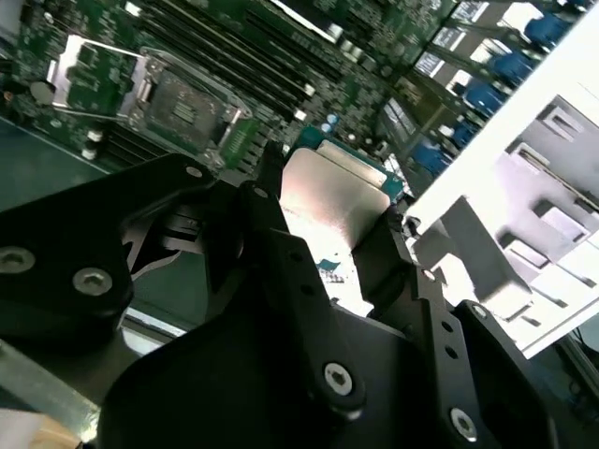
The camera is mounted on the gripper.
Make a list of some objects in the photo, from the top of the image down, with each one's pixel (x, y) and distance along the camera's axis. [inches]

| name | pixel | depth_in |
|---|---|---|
| black RAM slot | [282, 39] | 11.6 |
| black RAM slot | [191, 51] | 11.9 |
| black RAM slot | [289, 81] | 12.2 |
| green motherboard | [123, 82] | 12.6 |
| metal CPU socket | [176, 104] | 12.8 |

